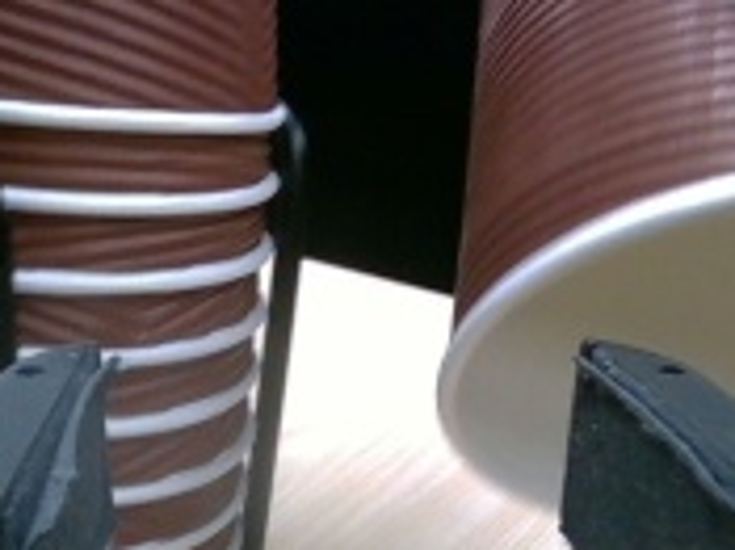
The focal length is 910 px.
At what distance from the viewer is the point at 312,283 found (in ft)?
1.842

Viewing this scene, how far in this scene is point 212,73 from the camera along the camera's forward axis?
0.551 ft

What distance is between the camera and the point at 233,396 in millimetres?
189

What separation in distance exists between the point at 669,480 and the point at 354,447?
0.865ft

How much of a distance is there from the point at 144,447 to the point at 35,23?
8.0 cm

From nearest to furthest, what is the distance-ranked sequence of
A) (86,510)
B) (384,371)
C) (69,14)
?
(86,510), (69,14), (384,371)

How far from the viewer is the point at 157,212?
0.160 m

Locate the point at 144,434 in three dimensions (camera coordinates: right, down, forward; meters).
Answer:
(-0.043, 0.031, 0.172)

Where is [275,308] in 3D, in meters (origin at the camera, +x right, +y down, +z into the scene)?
(-0.022, 0.008, 0.211)

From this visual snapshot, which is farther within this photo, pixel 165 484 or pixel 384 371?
pixel 384 371

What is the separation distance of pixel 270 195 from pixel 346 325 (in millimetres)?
297

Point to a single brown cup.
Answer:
(720, 81)

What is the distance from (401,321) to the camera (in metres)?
0.504

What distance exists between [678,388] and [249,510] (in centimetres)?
14.3

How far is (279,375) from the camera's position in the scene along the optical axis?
0.215 metres

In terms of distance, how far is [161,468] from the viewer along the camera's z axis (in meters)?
0.176

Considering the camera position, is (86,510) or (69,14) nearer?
(86,510)

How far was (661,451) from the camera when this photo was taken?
85 mm
